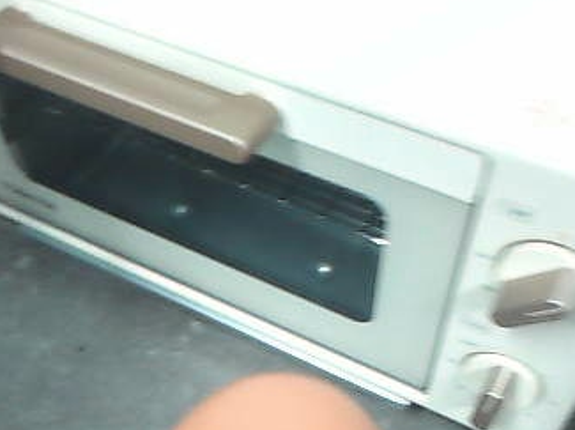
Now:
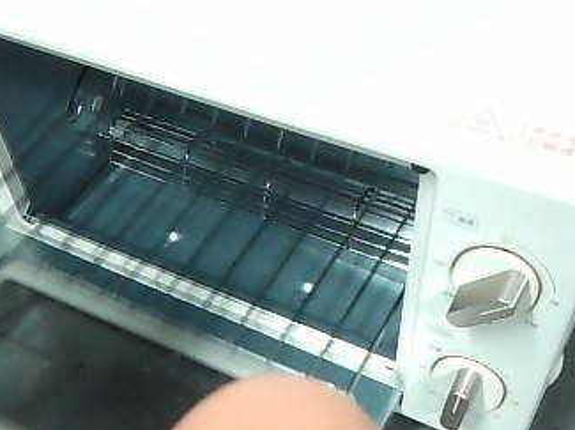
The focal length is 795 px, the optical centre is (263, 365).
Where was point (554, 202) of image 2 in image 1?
out of view
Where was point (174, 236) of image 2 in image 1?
[181, 206]
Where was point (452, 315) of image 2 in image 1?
[492, 312]
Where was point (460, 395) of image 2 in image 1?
[494, 395]
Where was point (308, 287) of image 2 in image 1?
[327, 270]
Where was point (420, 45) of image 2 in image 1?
[468, 9]
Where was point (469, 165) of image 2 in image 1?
[527, 152]
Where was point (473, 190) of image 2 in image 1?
[529, 179]
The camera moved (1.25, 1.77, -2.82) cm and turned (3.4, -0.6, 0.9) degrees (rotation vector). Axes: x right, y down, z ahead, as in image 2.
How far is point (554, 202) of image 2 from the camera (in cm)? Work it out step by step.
Match in image 1: out of view, so can't triangulate
Estimated depth ≈ 28.1 cm
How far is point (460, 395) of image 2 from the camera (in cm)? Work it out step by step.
Match in image 1: (494, 395)
Lens distortion: small
With the camera's turn undone = (494, 395) rotated by (-3.4, 0.6, -0.9) degrees = (505, 439)
Disparity in x = 505 − 460 = 45 px
Pixels from centre = 505 − 263 = 242 px
Depth = (focal length × move right − pixels from centre × move ahead) ÷ disparity = (795 × 1.25 − 242 × (-2.82)) ÷ 45 = (993.75 − (-682.44)) ÷ 45 = 1676.19 ÷ 45 = 37.2 cm
